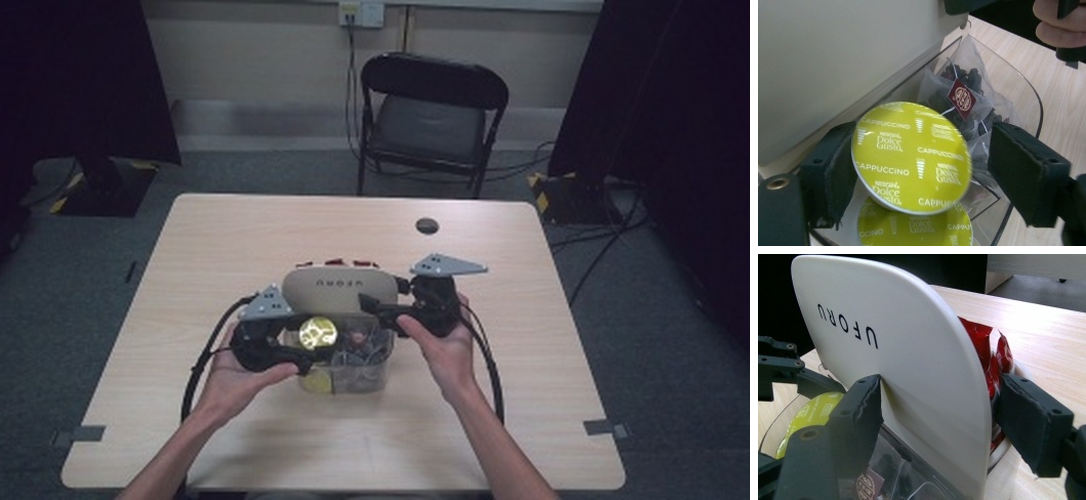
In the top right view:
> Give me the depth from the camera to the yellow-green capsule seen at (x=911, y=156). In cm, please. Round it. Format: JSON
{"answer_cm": 8}
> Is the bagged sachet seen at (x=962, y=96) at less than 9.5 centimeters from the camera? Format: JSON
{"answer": false}
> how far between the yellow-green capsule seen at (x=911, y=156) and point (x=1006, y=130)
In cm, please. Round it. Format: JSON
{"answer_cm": 4}
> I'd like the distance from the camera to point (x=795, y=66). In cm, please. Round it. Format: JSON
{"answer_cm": 6}
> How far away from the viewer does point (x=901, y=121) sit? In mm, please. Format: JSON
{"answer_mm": 91}
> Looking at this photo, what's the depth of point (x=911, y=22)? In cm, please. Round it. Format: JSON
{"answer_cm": 10}
